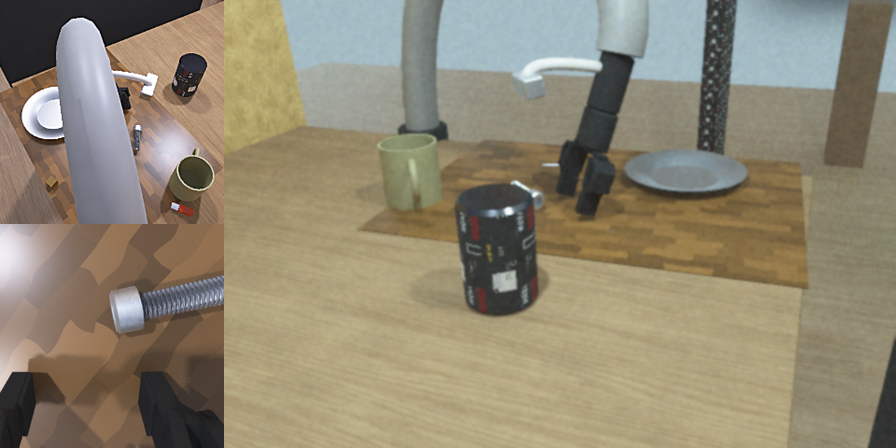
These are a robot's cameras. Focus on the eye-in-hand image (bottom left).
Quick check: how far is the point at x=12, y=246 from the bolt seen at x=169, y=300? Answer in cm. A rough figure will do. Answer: Roughly 10 cm in a straight line.
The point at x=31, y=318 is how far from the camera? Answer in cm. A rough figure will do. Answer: Close to 15 cm.
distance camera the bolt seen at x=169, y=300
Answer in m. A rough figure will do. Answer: Somewhere near 0.14 m.
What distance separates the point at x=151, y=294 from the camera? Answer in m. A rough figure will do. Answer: The depth is 0.14 m.
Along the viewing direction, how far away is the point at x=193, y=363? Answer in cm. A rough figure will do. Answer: 16 cm, roughly.
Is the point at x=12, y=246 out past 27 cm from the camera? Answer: no
